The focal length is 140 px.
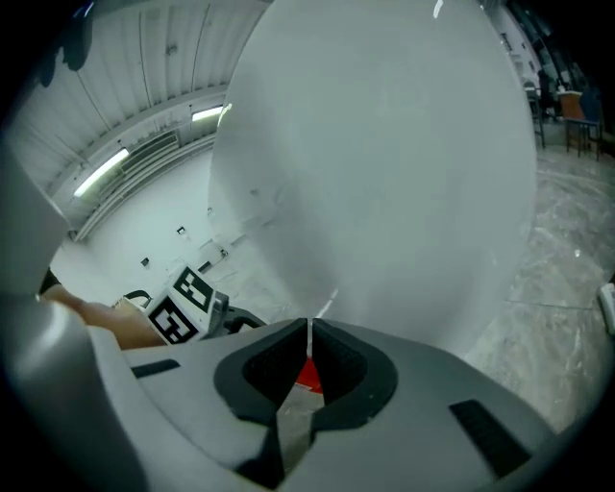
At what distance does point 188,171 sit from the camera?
258.6cm

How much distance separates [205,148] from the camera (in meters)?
2.70

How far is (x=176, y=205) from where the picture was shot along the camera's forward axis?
8.278ft

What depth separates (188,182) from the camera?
262.6cm

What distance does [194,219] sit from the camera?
2.80 meters

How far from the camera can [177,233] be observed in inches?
102.03

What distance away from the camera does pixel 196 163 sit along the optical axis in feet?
8.72

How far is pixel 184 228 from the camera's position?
268.5cm

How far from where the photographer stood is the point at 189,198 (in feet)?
8.83
